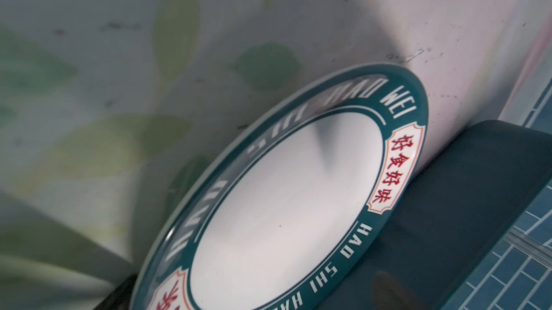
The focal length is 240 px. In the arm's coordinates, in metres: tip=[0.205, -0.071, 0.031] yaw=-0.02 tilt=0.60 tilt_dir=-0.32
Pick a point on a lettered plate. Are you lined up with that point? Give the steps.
Lettered plate: at (280, 216)
Where the gripper would land if lowered vertically: (230, 245)
Gap right in the image ≈ 0.029 m
Gap up in the image ≈ -0.003 m
Image right, in the arm's axes = (cos(yaw), sin(yaw)) = (cos(-0.02), sin(-0.02)) = (1.000, -0.020)
Image up, in the arm's axes = (-sin(yaw), cos(yaw)) = (0.020, 1.000)
Move = gap right * image right + gap up * image up = 0.029 * (1.000, -0.020) + (-0.003) * (0.020, 1.000) = (0.029, -0.004) m
Goal = tip + move = (0.205, -0.071) + (0.029, -0.004) = (0.234, -0.075) m
Distance to move = sqrt(0.029^2 + (-0.004)^2) = 0.029 m
Lined up (within 0.02 m)? 0.029 >= 0.02, so no
